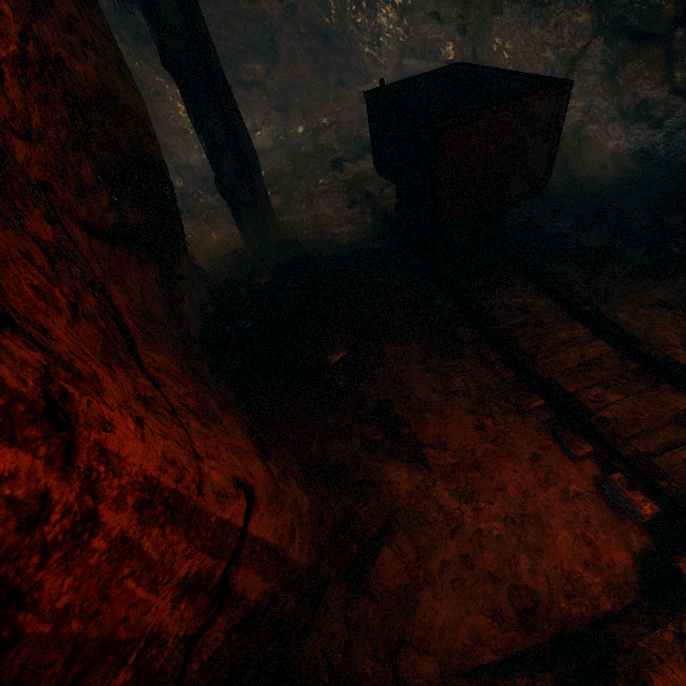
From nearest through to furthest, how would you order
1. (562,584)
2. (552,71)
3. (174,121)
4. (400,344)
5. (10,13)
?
(10,13), (562,584), (400,344), (552,71), (174,121)

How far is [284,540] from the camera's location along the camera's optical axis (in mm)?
1517

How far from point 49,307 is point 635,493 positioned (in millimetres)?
2643

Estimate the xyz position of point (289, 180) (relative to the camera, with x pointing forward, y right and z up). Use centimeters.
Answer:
(629, -97, 298)

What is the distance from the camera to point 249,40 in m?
7.04

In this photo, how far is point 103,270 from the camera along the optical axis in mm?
1696

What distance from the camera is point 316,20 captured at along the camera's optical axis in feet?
23.2

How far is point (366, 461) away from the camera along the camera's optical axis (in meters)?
2.27

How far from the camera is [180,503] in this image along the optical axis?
110 cm

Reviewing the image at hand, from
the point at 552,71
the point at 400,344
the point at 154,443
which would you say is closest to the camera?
the point at 154,443

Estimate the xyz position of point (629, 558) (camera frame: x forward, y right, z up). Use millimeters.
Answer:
(1752, 1465, -1103)

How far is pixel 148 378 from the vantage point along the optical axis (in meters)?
1.41

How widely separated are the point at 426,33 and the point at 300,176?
3679 mm

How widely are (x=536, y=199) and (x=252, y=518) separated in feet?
15.1

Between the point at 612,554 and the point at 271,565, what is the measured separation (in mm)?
1707

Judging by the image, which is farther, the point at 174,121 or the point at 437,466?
the point at 174,121

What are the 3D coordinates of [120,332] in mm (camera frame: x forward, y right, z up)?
(1433, -929, 43)

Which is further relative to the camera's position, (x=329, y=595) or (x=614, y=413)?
(x=614, y=413)

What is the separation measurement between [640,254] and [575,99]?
322 centimetres

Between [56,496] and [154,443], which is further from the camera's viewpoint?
[154,443]

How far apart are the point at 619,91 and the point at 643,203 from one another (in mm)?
1863

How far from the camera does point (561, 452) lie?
2117 millimetres

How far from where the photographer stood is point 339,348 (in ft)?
9.66
